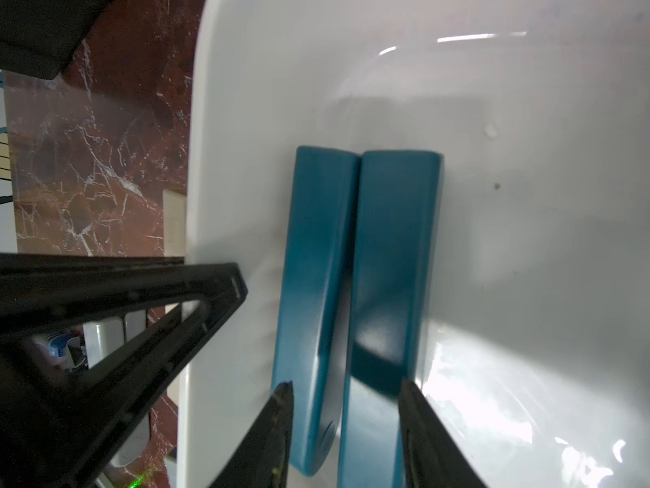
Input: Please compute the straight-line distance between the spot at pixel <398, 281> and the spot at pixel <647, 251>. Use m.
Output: 0.080
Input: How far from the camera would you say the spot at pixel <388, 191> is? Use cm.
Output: 9.1
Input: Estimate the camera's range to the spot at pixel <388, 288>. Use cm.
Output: 9.4
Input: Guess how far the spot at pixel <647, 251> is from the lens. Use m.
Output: 0.081
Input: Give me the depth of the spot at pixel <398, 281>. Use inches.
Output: 3.6
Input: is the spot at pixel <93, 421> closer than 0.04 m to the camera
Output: No
